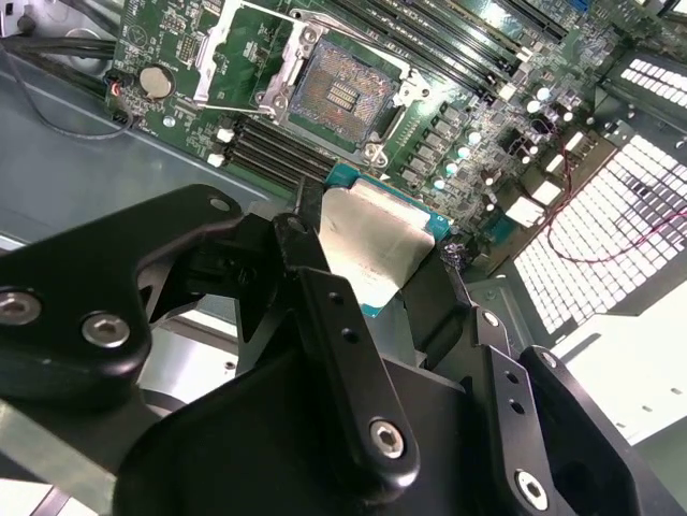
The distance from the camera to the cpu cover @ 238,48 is 27 centimeters.
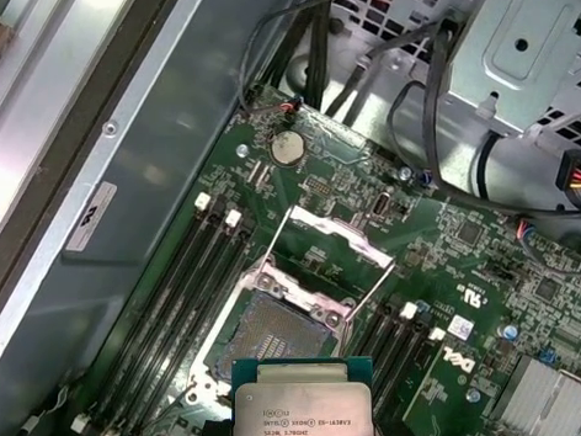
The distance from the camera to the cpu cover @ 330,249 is 30 centimeters.
